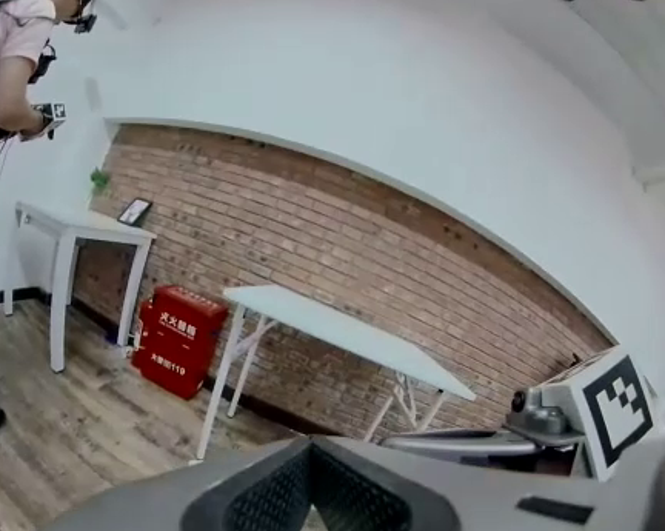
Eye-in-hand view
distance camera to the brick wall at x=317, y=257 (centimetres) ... 119
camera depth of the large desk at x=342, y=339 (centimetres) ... 60
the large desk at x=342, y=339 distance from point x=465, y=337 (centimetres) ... 93
